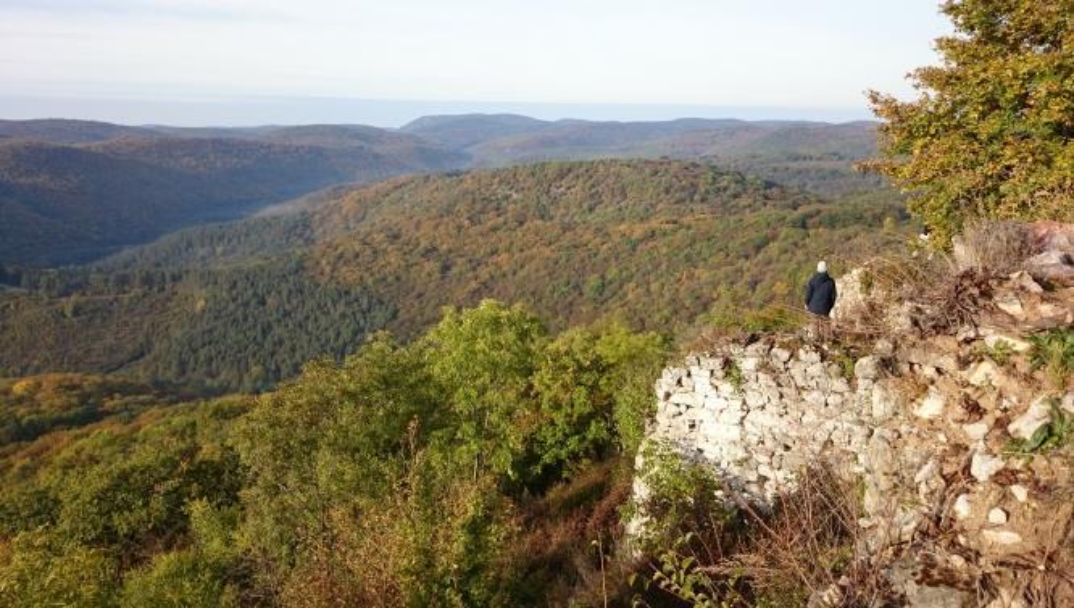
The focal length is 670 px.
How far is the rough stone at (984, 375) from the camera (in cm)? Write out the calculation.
Edges: (968, 376), (1000, 376)
Physical size ≈ 31.4 cm
Size in the image = 1000 - 968 = 32 px
Distance from the camera = focal length * physical size / size in the image = 670 * 31.4 / 32 = 657.4 cm
